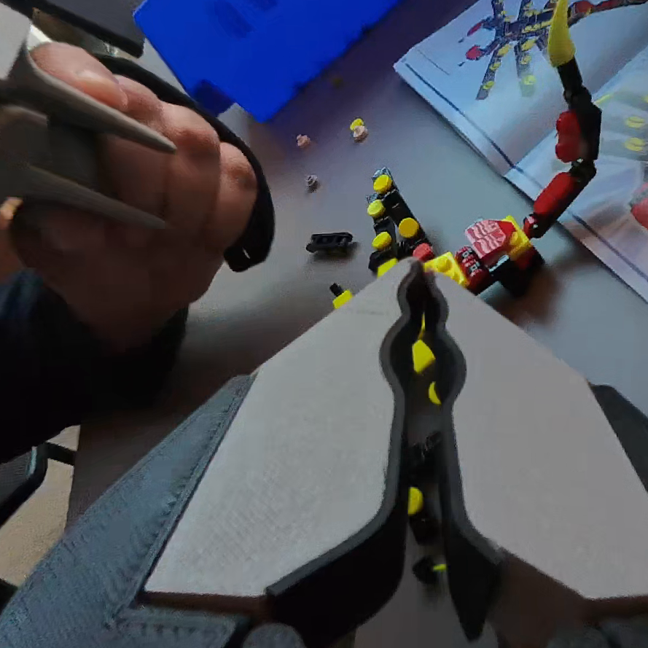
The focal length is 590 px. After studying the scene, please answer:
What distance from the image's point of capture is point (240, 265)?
10.76 inches

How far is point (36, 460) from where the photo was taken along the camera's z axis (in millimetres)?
549

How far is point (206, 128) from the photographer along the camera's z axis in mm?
234

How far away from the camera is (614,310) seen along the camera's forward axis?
16.7cm

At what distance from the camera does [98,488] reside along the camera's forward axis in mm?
336

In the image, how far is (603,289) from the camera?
0.566ft

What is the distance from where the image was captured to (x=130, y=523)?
3.03 inches

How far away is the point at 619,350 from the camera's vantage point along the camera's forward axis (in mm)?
159
